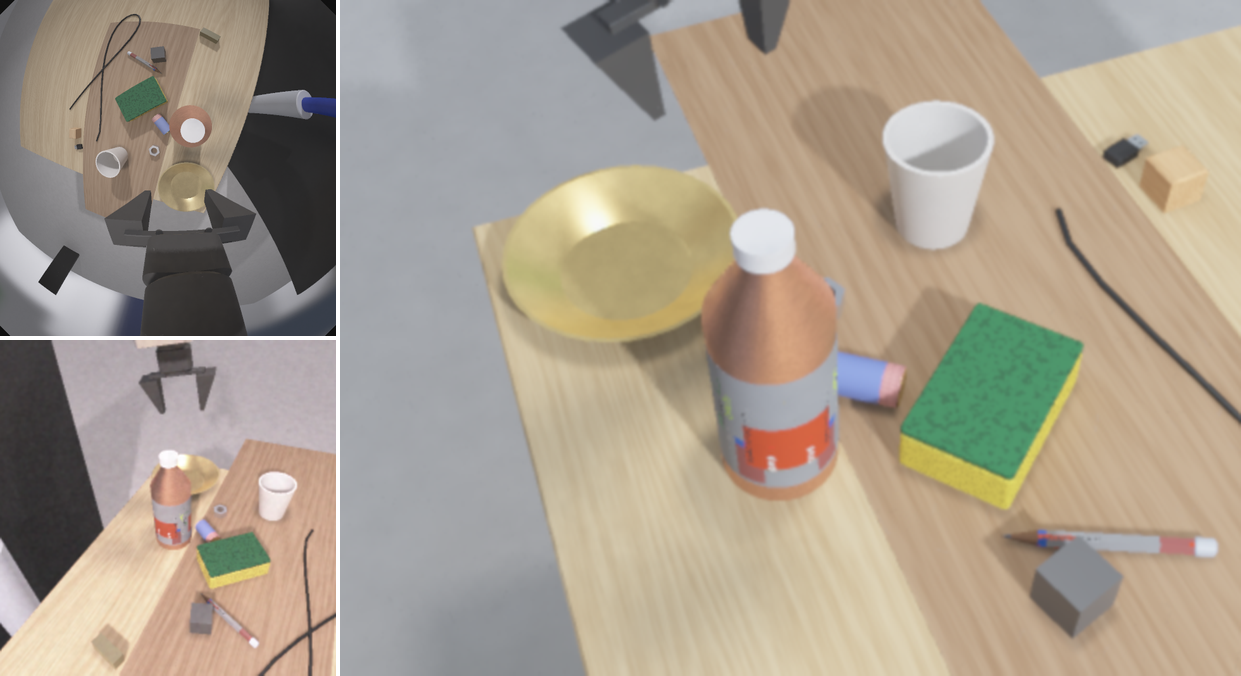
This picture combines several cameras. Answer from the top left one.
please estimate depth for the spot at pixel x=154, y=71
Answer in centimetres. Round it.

30 cm.

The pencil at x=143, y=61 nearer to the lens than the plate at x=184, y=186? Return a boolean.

True

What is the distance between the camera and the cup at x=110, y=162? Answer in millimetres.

379 mm.

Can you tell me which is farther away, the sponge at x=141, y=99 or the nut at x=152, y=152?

The nut.

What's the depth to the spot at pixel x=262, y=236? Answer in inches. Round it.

54 in.

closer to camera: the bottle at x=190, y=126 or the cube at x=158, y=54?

The bottle.

